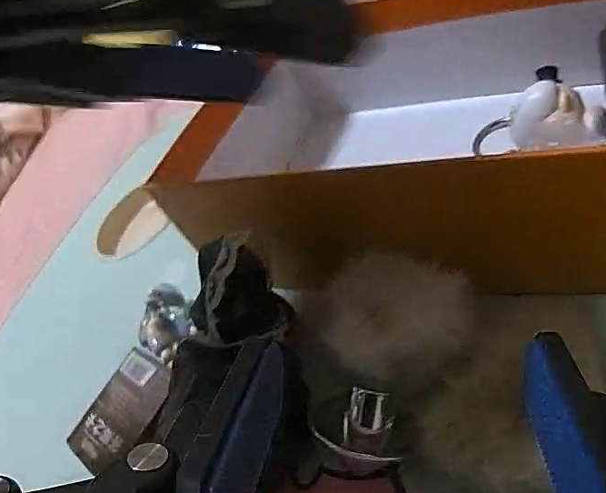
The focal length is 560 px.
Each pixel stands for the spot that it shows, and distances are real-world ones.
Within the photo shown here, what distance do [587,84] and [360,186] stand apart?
0.485 feet

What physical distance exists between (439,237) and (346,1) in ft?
0.281

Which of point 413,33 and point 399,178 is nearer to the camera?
point 399,178

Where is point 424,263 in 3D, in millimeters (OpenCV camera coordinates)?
(41, 6, 184)

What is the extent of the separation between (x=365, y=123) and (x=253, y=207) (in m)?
0.125

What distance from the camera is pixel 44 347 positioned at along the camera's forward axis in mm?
314

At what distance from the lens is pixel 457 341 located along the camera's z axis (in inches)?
6.21

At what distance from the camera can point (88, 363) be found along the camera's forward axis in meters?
0.282

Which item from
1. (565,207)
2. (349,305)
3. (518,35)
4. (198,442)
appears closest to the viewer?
(198,442)

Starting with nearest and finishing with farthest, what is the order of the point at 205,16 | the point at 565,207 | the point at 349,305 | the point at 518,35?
the point at 205,16
the point at 565,207
the point at 349,305
the point at 518,35

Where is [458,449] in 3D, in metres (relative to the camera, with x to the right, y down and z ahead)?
(0.039, 0.054, 0.136)

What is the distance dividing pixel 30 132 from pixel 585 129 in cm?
109.2

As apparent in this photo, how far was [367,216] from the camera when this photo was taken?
0.598 ft

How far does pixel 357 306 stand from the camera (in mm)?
185

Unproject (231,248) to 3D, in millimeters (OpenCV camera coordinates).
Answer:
(-24, 1, 188)

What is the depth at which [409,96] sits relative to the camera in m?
0.292

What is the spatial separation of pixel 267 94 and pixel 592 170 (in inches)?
7.97

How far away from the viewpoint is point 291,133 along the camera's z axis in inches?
12.38

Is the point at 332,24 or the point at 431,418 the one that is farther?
the point at 431,418

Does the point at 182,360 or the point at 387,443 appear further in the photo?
the point at 182,360

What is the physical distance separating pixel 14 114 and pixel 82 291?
855 millimetres

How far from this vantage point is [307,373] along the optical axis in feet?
0.626

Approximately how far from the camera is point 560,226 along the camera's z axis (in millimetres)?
153
